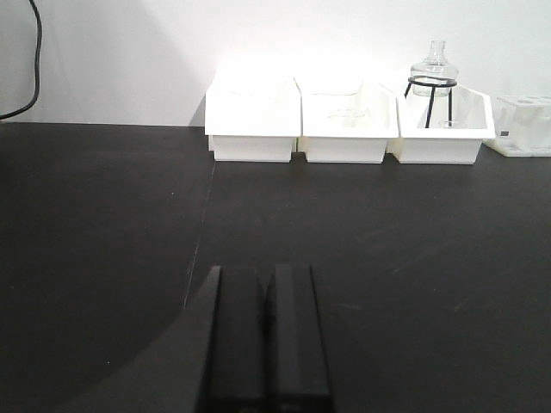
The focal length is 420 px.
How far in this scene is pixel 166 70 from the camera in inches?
33.12

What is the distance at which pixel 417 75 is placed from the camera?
0.722 meters

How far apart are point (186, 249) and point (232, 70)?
0.489 metres

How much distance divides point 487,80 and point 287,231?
623 mm

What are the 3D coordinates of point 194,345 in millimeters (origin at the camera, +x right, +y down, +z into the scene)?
(-14, 30, 80)

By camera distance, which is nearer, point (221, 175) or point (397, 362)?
point (397, 362)

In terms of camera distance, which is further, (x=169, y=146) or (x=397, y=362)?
(x=169, y=146)

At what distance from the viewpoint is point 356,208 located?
56.4cm

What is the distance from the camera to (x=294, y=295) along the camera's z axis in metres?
0.098

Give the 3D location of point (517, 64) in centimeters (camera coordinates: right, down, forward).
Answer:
(50.3, -24.7, 86.0)

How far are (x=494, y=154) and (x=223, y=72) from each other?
1.730 feet

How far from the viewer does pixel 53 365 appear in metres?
0.314

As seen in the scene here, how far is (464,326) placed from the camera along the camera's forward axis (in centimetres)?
36.5

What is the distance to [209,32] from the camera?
2.668 feet

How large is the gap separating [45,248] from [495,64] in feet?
2.817

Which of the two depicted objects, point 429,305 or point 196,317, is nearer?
point 196,317

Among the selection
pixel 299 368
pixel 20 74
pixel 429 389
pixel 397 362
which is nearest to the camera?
pixel 299 368

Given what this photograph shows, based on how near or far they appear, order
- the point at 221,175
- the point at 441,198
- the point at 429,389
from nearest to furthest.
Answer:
the point at 429,389
the point at 441,198
the point at 221,175

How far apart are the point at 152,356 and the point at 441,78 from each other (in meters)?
0.720

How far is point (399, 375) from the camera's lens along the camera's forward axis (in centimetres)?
31.6

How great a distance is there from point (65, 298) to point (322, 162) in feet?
1.482

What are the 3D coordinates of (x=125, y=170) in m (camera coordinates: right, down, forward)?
(-0.216, -0.026, 0.657)

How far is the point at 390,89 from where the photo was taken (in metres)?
0.732
